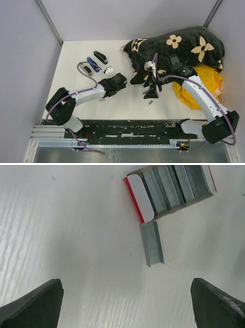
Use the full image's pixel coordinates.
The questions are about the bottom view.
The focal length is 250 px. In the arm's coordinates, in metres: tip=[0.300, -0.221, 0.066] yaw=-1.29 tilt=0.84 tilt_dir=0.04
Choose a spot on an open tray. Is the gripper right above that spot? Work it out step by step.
Open tray: pixel (139, 201)
Going straight down, the gripper lands at: (110, 272)
Error right in the image ≈ 0.022 m
Error up in the image ≈ 0.056 m
Image right, in the arm's axes = (cos(yaw), sin(yaw)) = (cos(-1.29), sin(-1.29)) = (0.277, -0.961)
Image up, in the arm's axes = (-sin(yaw), cos(yaw)) = (0.961, 0.277)
Move = error right × image right + error up × image up = 0.022 × (0.277, -0.961) + 0.056 × (0.961, 0.277) = (0.060, -0.006) m
Target = tip + move = (0.300, -0.221) + (0.060, -0.006) = (0.360, -0.227) m
Length of the move = √(0.060² + (-0.006)²) = 0.060 m
Lined up (within 0.02 m)? 0.060 ≥ 0.02, so no
